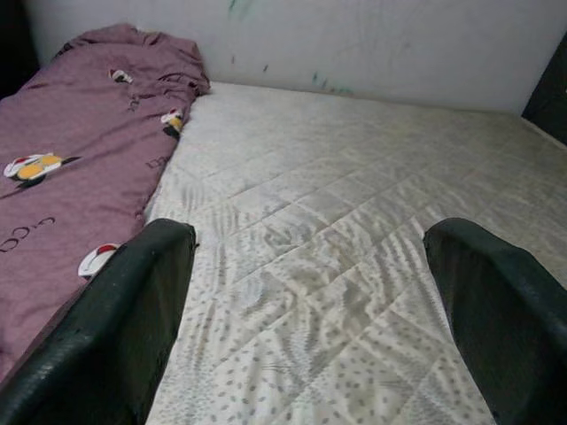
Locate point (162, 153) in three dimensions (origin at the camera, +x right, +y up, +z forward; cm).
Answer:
(-27.5, 12.2, 81.1)

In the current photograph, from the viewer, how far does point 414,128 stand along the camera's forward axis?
3.814 feet

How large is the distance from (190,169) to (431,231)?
74.3 centimetres

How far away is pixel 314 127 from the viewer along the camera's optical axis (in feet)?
3.49

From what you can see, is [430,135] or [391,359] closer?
[391,359]

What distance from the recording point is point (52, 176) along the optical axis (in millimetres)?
675

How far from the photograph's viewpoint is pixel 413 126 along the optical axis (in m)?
1.18

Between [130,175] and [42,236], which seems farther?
[130,175]

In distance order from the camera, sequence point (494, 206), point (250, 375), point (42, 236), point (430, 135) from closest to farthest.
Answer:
point (250, 375) < point (42, 236) < point (494, 206) < point (430, 135)

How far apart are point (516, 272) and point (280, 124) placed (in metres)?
1.01

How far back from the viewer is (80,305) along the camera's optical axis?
61 millimetres

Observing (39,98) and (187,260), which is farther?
(39,98)

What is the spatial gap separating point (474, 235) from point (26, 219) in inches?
26.57

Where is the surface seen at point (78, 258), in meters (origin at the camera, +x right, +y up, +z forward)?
(-0.301, -0.074, 0.525)

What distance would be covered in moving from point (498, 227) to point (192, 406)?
2.275 feet

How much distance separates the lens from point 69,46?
1127 mm

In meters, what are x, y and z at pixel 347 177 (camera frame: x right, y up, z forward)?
(0.149, 0.071, 0.854)

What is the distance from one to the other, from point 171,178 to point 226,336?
40.0 centimetres

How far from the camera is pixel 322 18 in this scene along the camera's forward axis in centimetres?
120.1

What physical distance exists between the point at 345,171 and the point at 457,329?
0.80 metres

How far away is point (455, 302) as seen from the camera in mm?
90

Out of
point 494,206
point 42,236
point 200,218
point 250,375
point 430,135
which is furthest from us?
point 430,135

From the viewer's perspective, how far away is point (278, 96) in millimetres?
1232
